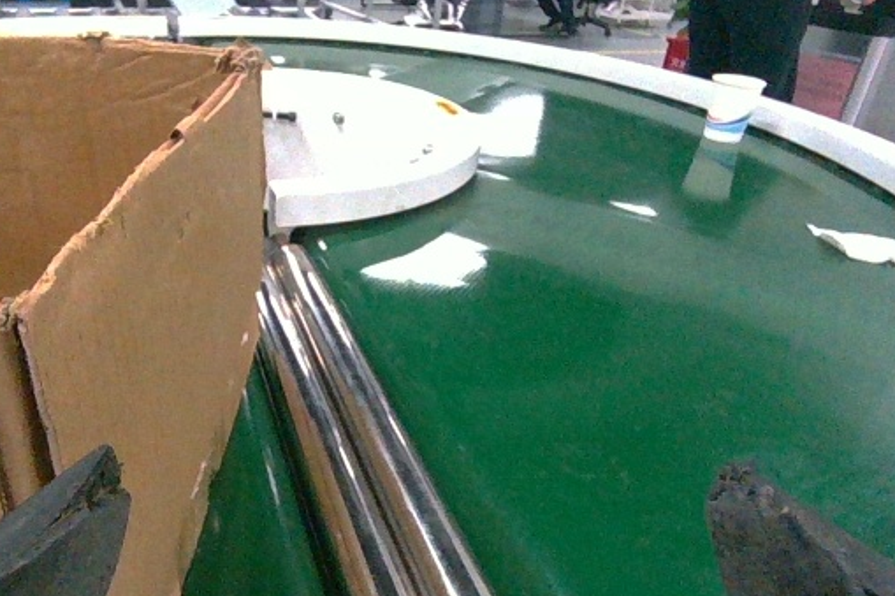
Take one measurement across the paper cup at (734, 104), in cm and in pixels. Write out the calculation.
Real span ≈ 9.6 cm
Endpoints: (729, 141), (740, 74)
Span in pixels = √((740 - 729)² + (141 - 74)²) = 68 px
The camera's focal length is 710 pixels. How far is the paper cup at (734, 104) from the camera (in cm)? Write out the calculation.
Distance = focal length × real span / span in pixels = 710 × 9.6 / 68 = 100.2 cm
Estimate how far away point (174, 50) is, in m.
0.402
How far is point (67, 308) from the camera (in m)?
0.158
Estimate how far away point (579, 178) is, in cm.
87.6
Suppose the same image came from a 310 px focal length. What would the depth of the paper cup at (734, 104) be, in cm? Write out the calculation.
Distance = focal length × real span / span in pixels = 310 × 9.6 / 68 = 43.8 cm
